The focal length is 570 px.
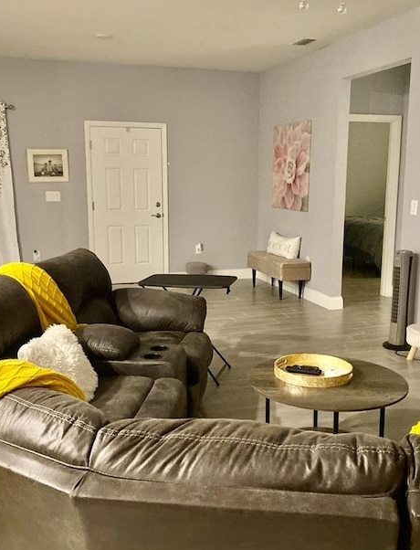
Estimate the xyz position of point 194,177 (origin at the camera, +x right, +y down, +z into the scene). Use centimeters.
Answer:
(-21, -129, 755)

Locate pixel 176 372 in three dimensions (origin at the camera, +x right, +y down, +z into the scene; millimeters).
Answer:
(-174, 508, 2953)

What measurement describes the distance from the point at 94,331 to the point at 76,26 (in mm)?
3431

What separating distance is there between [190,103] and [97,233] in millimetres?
2076

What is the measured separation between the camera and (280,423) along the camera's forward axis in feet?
10.8

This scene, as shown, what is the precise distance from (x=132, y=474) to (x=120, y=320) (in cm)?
268

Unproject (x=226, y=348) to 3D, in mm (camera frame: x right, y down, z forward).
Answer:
(143, 619, 4747)

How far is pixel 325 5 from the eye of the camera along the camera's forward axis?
4481 mm

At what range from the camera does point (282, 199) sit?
714 centimetres

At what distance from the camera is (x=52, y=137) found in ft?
22.9

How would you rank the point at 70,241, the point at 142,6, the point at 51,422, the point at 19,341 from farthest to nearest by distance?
the point at 70,241
the point at 142,6
the point at 19,341
the point at 51,422

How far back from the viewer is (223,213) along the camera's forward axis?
7752 mm

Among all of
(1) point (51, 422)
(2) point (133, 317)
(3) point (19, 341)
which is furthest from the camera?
(2) point (133, 317)

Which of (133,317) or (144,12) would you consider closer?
(133,317)

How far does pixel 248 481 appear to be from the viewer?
1100 millimetres

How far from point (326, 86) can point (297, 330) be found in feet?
8.79

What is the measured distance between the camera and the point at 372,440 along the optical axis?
118cm

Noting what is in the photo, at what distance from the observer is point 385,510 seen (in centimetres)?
103

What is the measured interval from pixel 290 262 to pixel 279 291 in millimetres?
411

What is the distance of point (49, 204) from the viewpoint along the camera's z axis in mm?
7079

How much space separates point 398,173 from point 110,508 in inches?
233

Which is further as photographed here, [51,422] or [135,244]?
[135,244]

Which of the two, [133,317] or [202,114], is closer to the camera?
[133,317]
